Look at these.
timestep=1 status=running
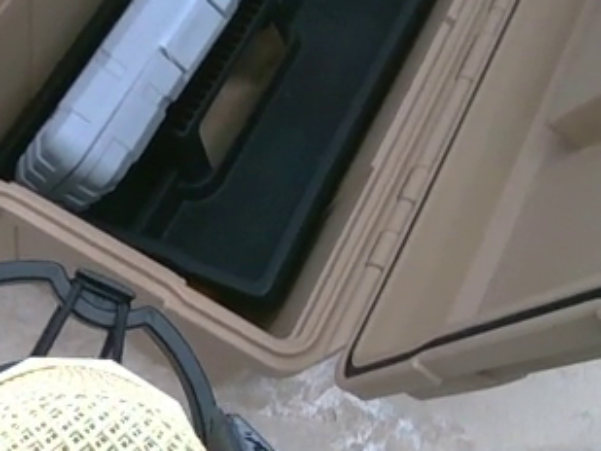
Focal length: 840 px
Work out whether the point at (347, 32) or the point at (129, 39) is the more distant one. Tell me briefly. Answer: The point at (347, 32), by depth.
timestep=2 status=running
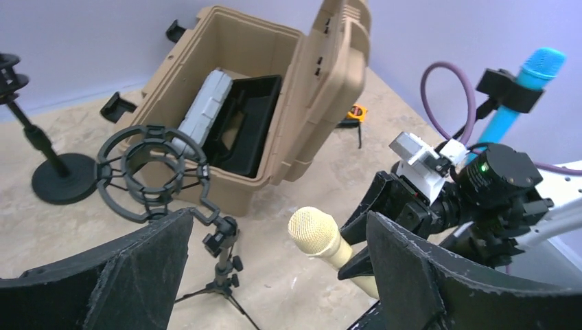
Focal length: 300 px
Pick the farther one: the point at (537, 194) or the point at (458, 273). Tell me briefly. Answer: The more distant is the point at (537, 194).
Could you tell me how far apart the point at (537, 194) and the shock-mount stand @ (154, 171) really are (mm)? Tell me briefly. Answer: 554 millimeters
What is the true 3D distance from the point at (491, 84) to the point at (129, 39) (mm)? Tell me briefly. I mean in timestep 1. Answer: Looks like 180 millimeters.
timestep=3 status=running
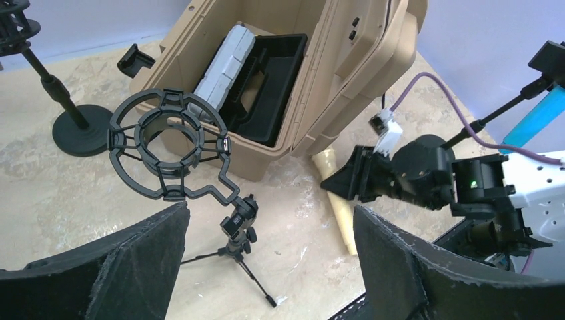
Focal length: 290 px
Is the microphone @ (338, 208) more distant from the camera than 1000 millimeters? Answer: no
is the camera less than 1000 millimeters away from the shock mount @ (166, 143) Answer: yes
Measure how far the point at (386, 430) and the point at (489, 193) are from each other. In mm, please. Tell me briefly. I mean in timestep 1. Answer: Estimated: 214 millimeters.
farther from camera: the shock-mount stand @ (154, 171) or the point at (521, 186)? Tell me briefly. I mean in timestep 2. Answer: The more distant is the shock-mount stand @ (154, 171).
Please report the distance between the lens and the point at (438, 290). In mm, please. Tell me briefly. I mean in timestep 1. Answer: Somewhere near 381 millimeters.
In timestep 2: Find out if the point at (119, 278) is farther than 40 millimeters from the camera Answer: yes
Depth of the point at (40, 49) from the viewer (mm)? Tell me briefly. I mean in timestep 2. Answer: The camera is 562 millimeters from the point at (40, 49).
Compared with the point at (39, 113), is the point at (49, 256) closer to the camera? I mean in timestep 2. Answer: yes
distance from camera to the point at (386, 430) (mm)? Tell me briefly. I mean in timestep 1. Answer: Around 562 millimeters.
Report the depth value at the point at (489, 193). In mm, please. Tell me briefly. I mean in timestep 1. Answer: The point at (489, 193) sits about 411 millimeters away.
